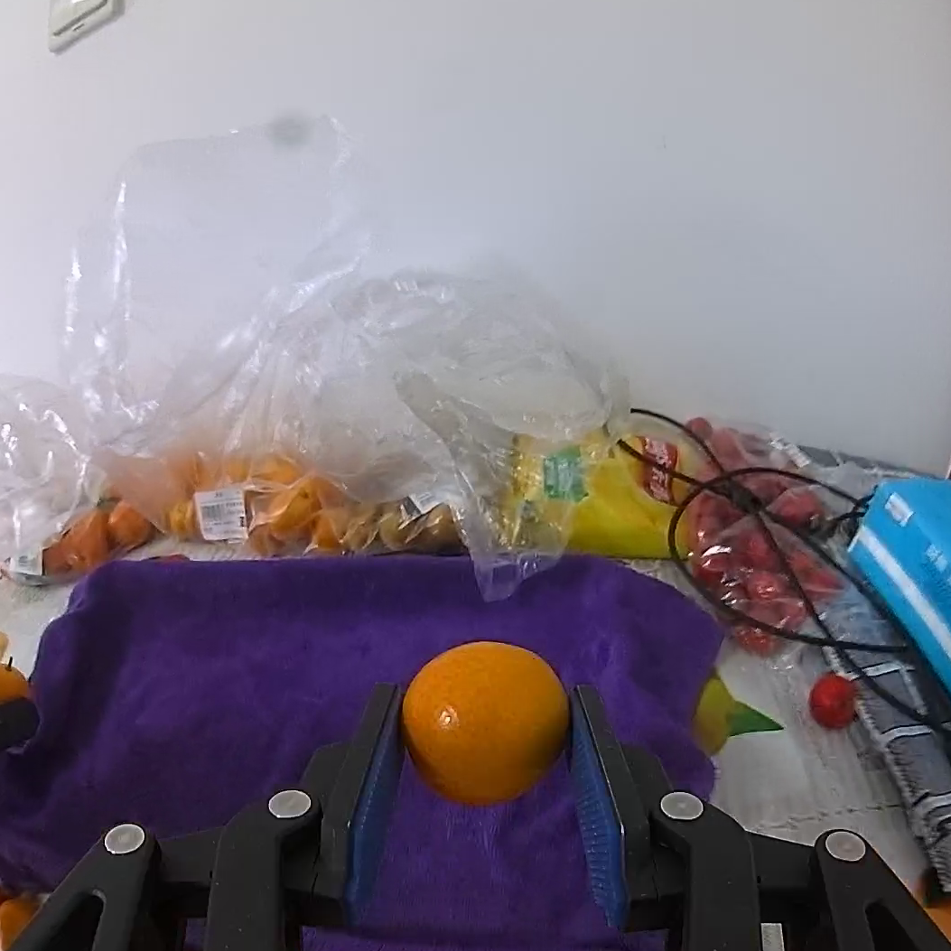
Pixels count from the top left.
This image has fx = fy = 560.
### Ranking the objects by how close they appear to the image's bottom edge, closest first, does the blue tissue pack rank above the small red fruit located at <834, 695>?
No.

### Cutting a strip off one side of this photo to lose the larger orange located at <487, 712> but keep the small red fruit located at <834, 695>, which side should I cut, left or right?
Left.

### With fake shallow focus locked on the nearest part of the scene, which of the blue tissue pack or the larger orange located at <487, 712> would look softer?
The blue tissue pack.

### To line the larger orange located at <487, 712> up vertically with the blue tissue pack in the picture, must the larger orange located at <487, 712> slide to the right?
Yes.

